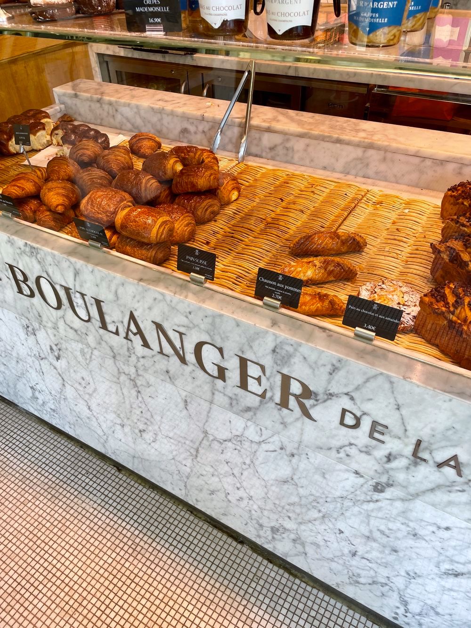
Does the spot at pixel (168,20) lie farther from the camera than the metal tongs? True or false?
False
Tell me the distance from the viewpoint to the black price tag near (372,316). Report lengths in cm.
98.8
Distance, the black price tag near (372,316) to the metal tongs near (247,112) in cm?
65.2
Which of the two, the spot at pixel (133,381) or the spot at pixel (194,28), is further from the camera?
spot at pixel (133,381)
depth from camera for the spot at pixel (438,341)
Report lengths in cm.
97.9
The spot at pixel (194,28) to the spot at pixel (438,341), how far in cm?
60.9
